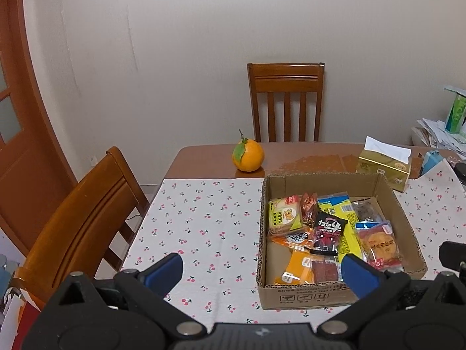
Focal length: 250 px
### Putting the yellow packet located at (x=348, y=244) and the orange located at (x=249, y=154) in a lunchbox without changing their sideways order in the image, on which side does the orange located at (x=249, y=154) end up: left or right?
left

### In a depth image where larger numbers mean farther from the camera, which would have the larger value, the orange located at (x=249, y=154) or the yellow packet located at (x=348, y=244)?
the orange

### Is a leftward sweep from the image centre the one that risks meeting the yellow packet located at (x=348, y=244)?
no

### Should the camera pan right to bring the cardboard box located at (x=372, y=162) to the centre of the shot?
yes

